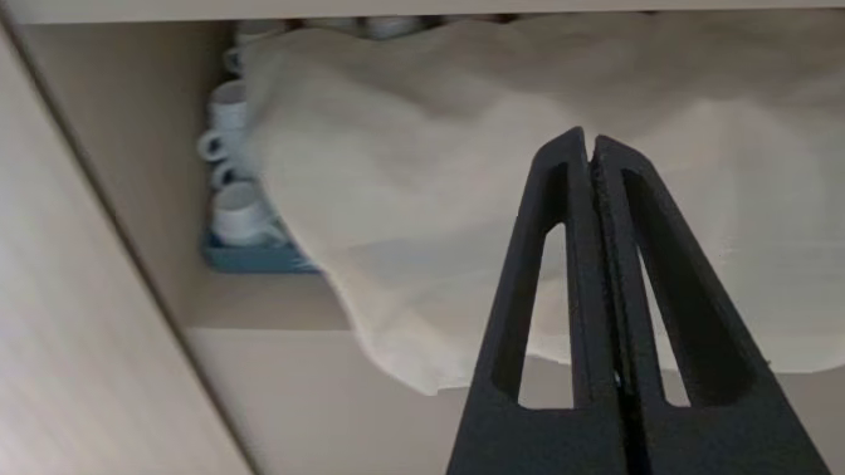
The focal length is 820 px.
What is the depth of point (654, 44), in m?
0.873
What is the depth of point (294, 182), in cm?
87.2
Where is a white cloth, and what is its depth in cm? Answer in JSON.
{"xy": [755, 99], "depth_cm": 79.6}
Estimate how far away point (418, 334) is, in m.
0.876
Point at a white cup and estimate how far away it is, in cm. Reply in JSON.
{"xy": [242, 209], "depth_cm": 91.9}
